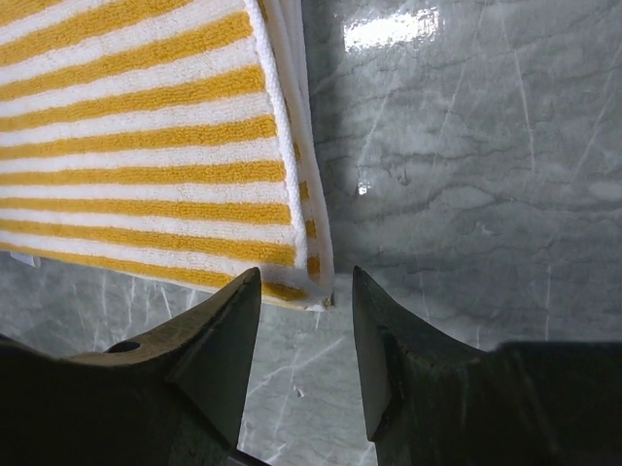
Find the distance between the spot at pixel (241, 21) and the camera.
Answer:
Measured from the camera, the spot at pixel (241, 21) is 12.9 cm away.
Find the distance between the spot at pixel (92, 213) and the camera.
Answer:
Measured from the camera, the spot at pixel (92, 213) is 21.8 cm away.
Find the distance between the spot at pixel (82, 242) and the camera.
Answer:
Measured from the camera, the spot at pixel (82, 242) is 23.4 cm away.
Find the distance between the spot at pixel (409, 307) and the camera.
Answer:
Measured from the camera, the spot at pixel (409, 307) is 15.5 cm away.
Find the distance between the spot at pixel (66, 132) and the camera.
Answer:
Measured from the camera, the spot at pixel (66, 132) is 21.0 cm away.
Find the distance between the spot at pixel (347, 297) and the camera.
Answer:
Measured from the camera, the spot at pixel (347, 297) is 16.9 cm away.
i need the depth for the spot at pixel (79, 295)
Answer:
From the look of it, the spot at pixel (79, 295) is 29.9 cm from the camera.
